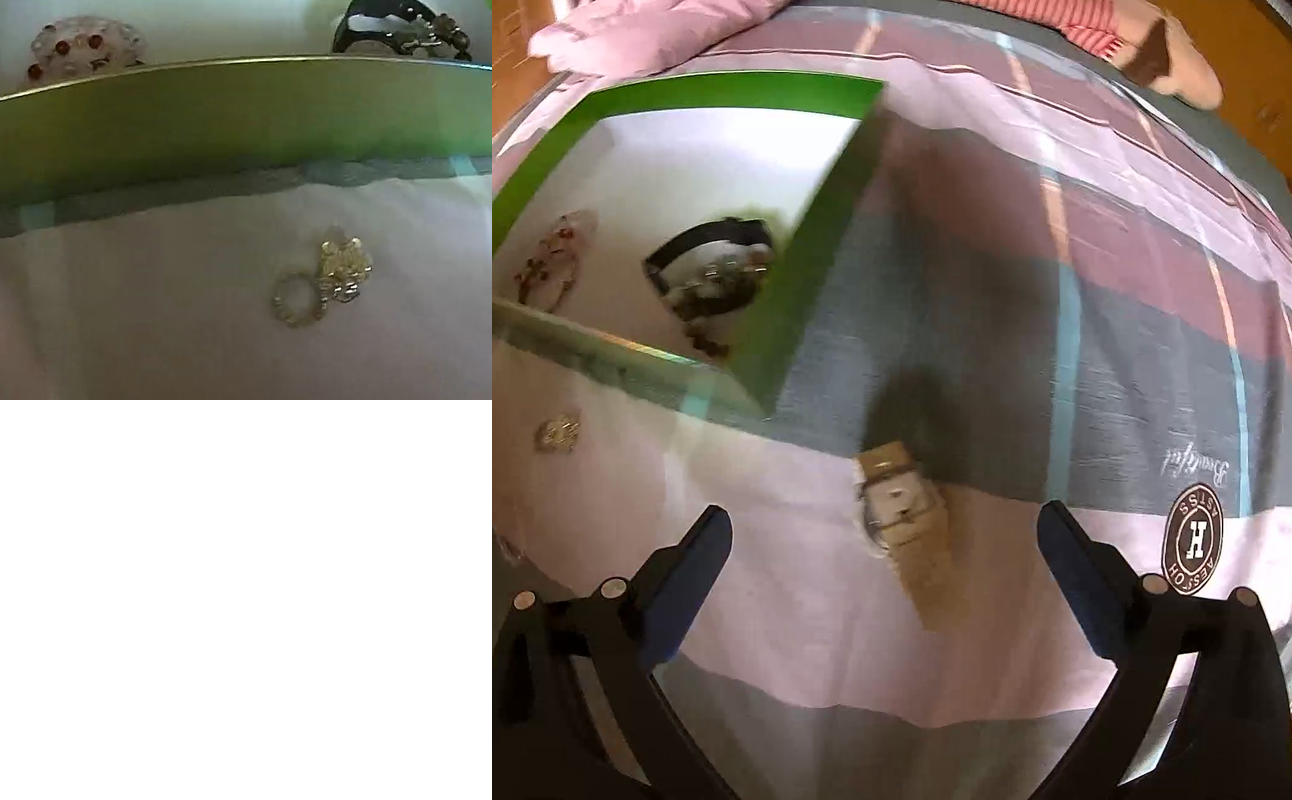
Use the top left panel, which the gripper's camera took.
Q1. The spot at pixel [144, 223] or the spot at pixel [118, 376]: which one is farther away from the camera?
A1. the spot at pixel [144, 223]

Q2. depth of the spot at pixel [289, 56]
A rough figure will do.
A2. 13cm

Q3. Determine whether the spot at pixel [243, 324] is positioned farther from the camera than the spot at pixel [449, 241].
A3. nope

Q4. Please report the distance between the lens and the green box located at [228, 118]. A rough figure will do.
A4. 15cm

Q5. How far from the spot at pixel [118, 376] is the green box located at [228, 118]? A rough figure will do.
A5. 10cm

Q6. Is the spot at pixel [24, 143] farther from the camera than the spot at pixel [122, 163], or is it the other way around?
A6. the spot at pixel [122, 163]

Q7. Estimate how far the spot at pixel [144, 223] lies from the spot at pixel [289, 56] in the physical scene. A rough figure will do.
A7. 9cm

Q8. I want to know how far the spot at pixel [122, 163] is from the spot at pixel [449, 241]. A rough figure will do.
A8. 15cm

